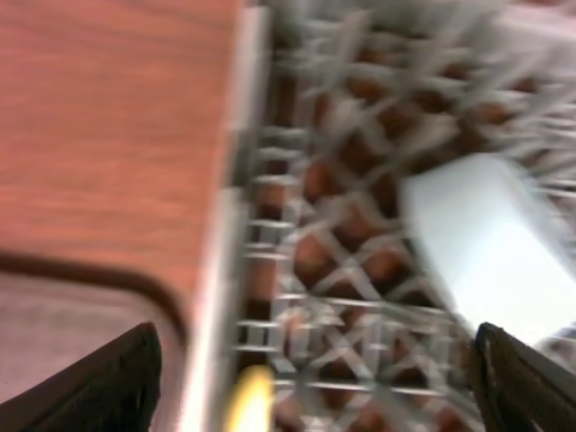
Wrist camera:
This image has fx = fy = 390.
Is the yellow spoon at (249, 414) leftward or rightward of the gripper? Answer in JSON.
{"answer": "left"}
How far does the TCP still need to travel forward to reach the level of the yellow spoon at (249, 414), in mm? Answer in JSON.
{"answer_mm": 88}
